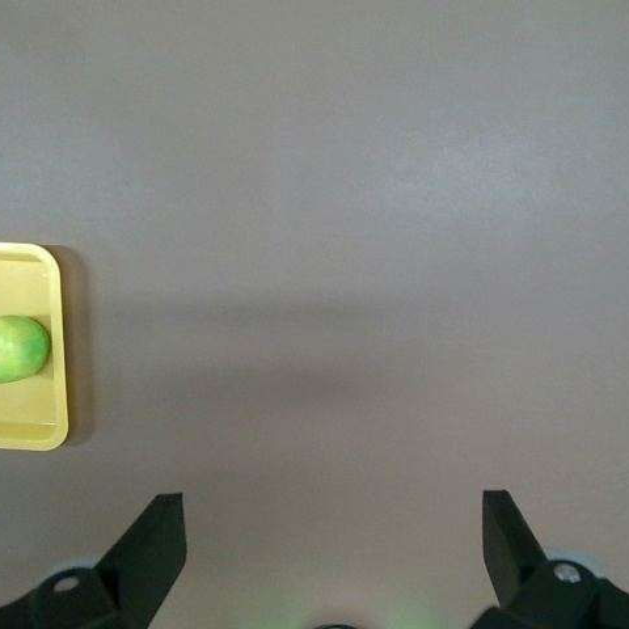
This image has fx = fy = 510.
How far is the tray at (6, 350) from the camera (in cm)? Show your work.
Actual size ≈ 26.7 cm
Endpoints: (6, 243), (6, 447)
Apparent size = 447 − 243 = 204 px
Depth = focal length × actual size ÷ apparent size = 510 × 26.7 ÷ 204 = 66.8 cm
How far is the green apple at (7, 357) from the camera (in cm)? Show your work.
Actual size ≈ 7.8 cm
Endpoints: (7, 316), (7, 381)
Apparent size = 381 − 316 = 65 px
Depth = focal length × actual size ÷ apparent size = 510 × 7.8 ÷ 65 = 61.2 cm
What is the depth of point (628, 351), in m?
0.62
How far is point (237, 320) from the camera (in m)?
0.64
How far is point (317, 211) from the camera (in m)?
0.61
